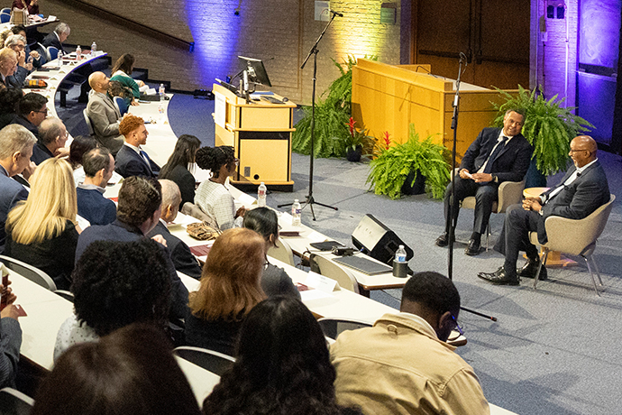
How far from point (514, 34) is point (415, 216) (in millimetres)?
9177

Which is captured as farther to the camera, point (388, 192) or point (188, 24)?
point (188, 24)

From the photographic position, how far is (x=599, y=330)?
9.25 meters

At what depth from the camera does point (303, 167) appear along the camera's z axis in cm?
1839

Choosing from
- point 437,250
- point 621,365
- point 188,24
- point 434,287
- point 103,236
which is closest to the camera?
point 434,287

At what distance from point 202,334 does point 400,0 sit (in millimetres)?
19042

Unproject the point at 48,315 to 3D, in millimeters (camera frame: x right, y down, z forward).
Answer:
(-1131, 463, 5840)

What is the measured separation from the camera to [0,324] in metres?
4.86

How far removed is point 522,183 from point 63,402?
11.0 m

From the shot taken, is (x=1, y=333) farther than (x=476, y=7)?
No

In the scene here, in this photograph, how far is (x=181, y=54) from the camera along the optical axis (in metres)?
29.3

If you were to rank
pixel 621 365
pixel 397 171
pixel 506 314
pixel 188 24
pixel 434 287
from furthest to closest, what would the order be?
1. pixel 188 24
2. pixel 397 171
3. pixel 506 314
4. pixel 621 365
5. pixel 434 287

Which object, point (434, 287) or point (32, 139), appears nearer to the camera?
point (434, 287)

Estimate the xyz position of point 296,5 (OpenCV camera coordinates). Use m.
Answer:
(-0.29, -3.95, 26.58)

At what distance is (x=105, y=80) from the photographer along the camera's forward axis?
1475cm

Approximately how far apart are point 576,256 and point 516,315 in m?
2.71

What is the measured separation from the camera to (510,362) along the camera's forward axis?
839 centimetres

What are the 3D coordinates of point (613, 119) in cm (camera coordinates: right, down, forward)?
(443, -129, 1988)

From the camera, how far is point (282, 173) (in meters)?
15.9

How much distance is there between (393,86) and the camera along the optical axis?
18041mm

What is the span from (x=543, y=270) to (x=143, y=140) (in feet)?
11.7

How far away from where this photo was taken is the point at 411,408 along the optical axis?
13.2 feet

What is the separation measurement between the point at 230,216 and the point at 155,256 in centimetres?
509
